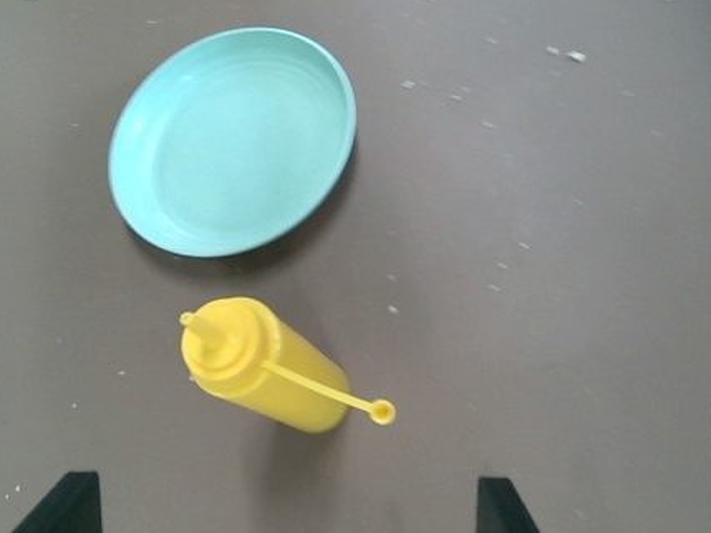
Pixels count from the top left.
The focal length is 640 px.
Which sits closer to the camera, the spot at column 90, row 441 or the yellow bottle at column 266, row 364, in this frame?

I'd say the yellow bottle at column 266, row 364.

